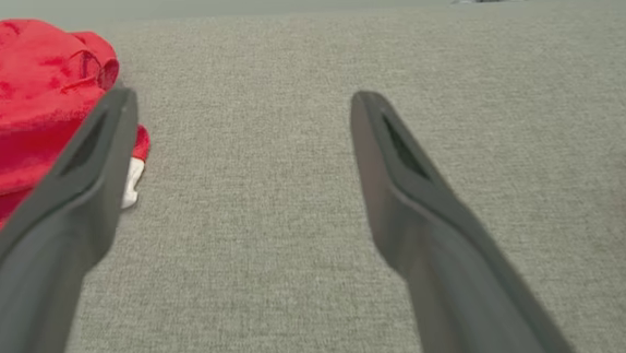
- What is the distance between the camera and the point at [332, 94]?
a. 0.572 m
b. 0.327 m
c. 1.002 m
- b.
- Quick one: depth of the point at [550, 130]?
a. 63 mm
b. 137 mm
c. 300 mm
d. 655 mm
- c.
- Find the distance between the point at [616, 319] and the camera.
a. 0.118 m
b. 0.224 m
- b.
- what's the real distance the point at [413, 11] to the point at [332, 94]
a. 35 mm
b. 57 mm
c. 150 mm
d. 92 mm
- c.
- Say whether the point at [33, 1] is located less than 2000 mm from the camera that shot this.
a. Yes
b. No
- a.
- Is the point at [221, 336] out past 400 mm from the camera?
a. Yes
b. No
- b.
